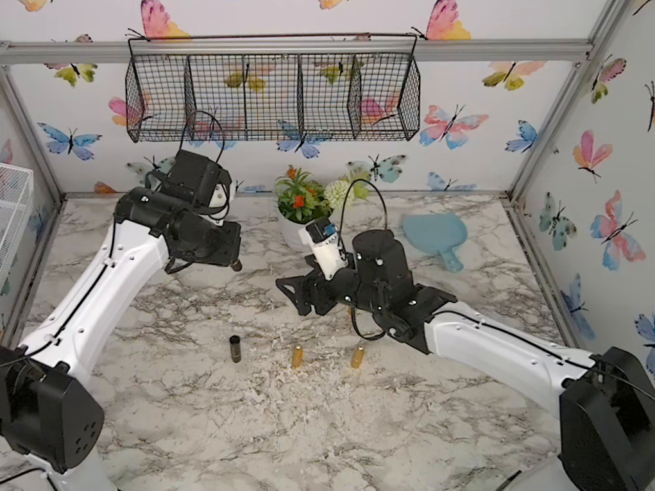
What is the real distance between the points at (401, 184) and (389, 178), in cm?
3.4
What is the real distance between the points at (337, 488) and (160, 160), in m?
0.821
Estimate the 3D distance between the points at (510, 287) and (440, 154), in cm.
34.9
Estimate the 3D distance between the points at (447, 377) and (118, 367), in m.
0.636
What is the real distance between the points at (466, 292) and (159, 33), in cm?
83.5
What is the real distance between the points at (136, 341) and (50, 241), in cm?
39.7
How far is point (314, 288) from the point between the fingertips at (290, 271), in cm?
10.9
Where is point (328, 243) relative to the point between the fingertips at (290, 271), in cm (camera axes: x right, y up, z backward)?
5.1, 5.0, 11.0
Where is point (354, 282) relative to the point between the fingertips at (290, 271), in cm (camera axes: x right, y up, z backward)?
8.9, -0.9, 11.6
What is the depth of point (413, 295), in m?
0.668
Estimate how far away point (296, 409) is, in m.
0.889
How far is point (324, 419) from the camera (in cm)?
87.8
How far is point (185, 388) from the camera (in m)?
0.915
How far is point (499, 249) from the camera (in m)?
1.133
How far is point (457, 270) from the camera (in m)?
1.054
